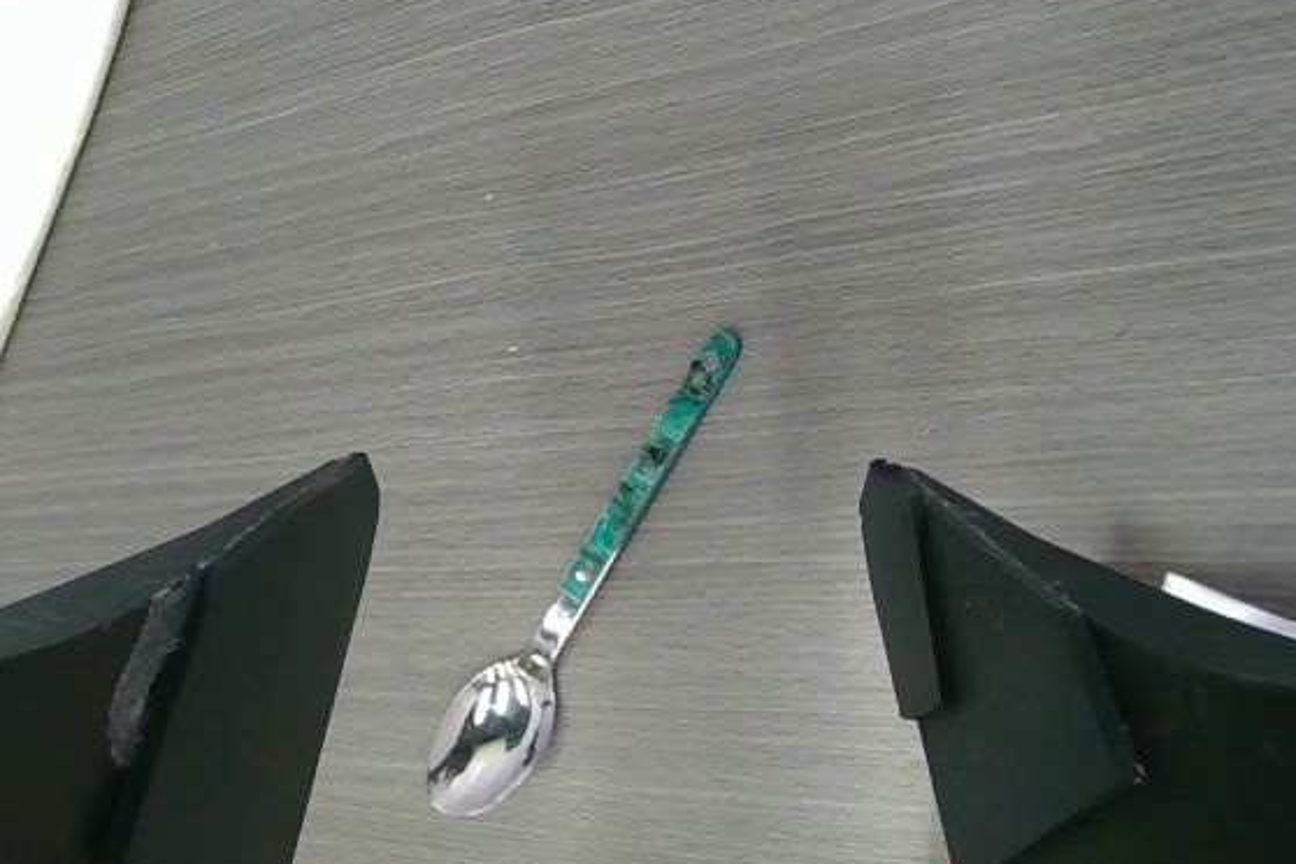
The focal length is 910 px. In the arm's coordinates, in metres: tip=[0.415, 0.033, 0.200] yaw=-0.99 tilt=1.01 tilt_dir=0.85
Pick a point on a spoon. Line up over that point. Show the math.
Spoon: at (488, 746)
Where the gripper would land: (835, 468)
Error right in the picture: about -0.122 m
Error up in the picture: about -0.103 m
Picture right, in the arm's axes = (cos(yaw), sin(yaw)) = (cos(-0.99), sin(-0.99)) = (0.549, -0.836)
Picture up, in the arm's axes = (-sin(yaw), cos(yaw)) = (0.836, 0.549)
Move = error right * picture right + error up * picture up = -0.122 * (0.549, -0.836) + (-0.103) * (0.836, 0.549) = (-0.153, 0.045) m
New position = tip + move = (0.415, 0.033) + (-0.153, 0.045) = (0.262, 0.078) m
Length of the move = sqrt((-0.153)^2 + 0.045^2) = 0.159 m
Already lined up (within 0.02 m)? 0.159 >= 0.02, so no
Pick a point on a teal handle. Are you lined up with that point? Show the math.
Teal handle: at (711, 365)
Where the gripper would land: (835, 468)
Error right in the picture: about -0.042 m
Error up in the picture: about 0.037 m
Picture right, in the arm's axes = (cos(yaw), sin(yaw)) = (cos(-0.99), sin(-0.99)) = (0.549, -0.836)
Picture up, in the arm's axes = (-sin(yaw), cos(yaw)) = (0.836, 0.549)
Move = error right * picture right + error up * picture up = -0.042 * (0.549, -0.836) + 0.037 * (0.836, 0.549) = (0.008, 0.055) m
New position = tip + move = (0.415, 0.033) + (0.008, 0.055) = (0.423, 0.088) m
Length of the move = sqrt(0.008^2 + 0.055^2) = 0.056 m
Lined up (within 0.02 m)? 0.056 >= 0.02, so no
